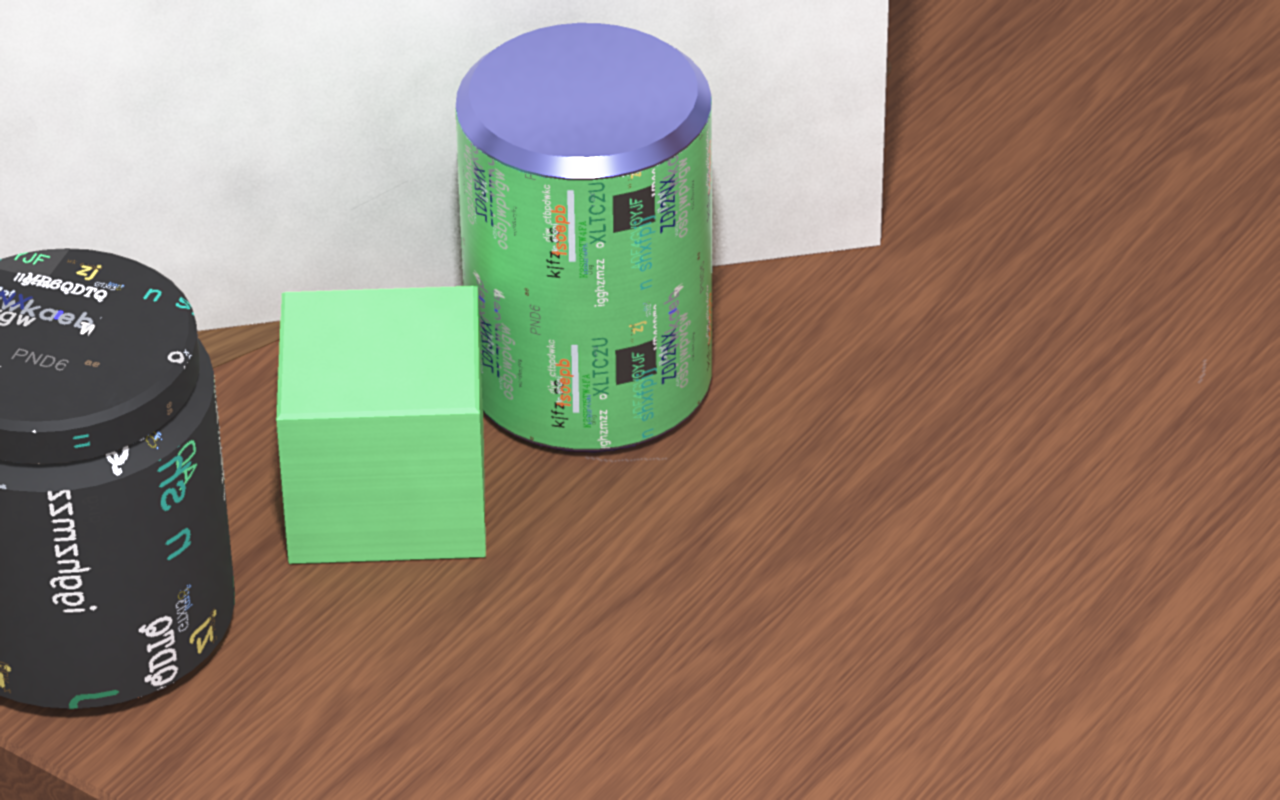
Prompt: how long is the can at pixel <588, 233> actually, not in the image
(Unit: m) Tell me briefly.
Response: Best guess, 0.13 m.

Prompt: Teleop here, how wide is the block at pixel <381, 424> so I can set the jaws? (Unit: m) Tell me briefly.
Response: Looks like 0.06 m.

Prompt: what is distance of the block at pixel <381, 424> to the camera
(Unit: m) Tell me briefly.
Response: The depth is 1.21 m.

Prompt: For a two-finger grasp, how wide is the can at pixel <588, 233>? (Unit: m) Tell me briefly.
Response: 0.07 m wide.

